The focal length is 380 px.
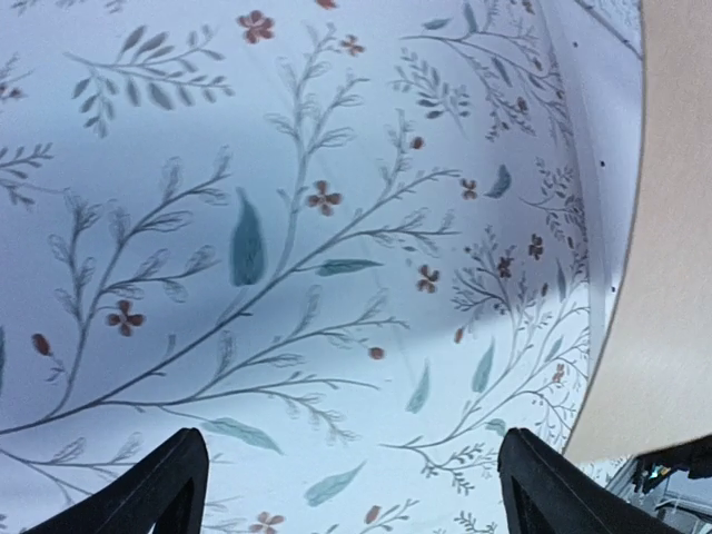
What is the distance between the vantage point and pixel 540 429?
22.6 centimetres

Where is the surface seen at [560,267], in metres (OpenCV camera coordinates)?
(0.142, 0.004, 0.233)

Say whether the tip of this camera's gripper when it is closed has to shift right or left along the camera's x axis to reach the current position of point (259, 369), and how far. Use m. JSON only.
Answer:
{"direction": "left", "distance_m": 0.035}

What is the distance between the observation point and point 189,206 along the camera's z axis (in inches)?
4.83

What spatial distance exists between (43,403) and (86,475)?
3.1cm

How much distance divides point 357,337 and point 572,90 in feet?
0.89

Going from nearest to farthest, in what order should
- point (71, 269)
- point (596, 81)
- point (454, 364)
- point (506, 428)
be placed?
1. point (71, 269)
2. point (454, 364)
3. point (506, 428)
4. point (596, 81)

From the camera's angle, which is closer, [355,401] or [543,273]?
[355,401]

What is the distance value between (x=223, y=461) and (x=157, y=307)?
63mm

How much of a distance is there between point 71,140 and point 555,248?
26.9cm

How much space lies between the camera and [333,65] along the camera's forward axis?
15.1 cm

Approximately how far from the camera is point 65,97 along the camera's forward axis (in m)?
0.10

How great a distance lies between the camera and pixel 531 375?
0.712 feet

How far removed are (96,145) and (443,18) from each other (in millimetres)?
191

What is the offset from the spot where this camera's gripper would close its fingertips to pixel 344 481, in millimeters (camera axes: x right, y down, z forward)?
(-4, 46, 57)

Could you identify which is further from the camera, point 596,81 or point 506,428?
point 596,81

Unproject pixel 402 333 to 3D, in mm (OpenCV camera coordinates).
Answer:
(22, 32, 166)

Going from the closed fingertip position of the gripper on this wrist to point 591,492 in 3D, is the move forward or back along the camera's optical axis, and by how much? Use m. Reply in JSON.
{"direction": "back", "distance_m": 0.037}

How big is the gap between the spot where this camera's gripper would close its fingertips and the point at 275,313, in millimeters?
62

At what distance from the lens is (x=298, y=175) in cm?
14.3

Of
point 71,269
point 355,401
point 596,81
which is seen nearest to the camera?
point 71,269

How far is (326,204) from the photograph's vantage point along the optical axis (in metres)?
0.15

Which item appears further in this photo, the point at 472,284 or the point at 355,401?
the point at 472,284

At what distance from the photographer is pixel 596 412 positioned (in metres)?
0.11

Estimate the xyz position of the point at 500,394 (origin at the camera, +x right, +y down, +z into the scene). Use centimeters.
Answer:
(8.6, 7.7, 20.1)

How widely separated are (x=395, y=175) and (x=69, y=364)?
0.15 m

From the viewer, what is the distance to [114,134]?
109mm
